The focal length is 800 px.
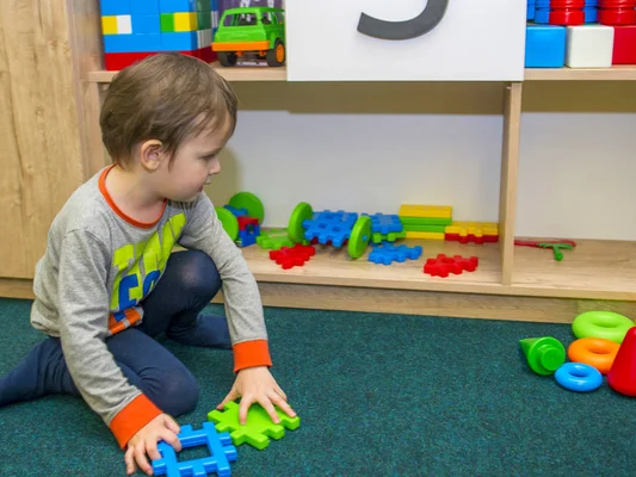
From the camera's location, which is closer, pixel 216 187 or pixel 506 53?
pixel 506 53

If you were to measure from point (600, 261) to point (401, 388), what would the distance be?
0.61 m

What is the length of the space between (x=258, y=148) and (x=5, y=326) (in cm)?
70

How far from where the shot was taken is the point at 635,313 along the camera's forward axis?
1498 mm

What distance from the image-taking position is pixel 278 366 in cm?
135

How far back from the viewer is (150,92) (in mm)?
1043

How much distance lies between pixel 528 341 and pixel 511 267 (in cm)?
20

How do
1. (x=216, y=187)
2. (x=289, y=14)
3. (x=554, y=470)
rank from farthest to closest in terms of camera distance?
(x=216, y=187)
(x=289, y=14)
(x=554, y=470)

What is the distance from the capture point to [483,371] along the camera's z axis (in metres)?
1.32

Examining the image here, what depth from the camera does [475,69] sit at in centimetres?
142

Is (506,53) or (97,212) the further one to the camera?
(506,53)

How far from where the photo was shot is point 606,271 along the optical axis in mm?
1578

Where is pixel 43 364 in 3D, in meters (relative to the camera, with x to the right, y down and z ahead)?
(-0.43, 0.20, 1.23)

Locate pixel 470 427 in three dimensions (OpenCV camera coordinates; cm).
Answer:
(22, 27, 114)

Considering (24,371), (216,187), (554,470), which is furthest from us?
(216,187)

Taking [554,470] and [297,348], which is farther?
[297,348]

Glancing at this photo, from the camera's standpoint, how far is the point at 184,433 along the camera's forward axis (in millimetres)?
1099

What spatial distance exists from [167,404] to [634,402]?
70cm

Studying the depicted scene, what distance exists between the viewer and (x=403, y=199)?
186 centimetres

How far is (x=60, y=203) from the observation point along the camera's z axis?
1611 millimetres

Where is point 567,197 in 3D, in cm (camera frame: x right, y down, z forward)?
(56, -9, 178)

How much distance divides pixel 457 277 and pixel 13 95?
94cm

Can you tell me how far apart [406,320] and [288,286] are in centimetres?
25
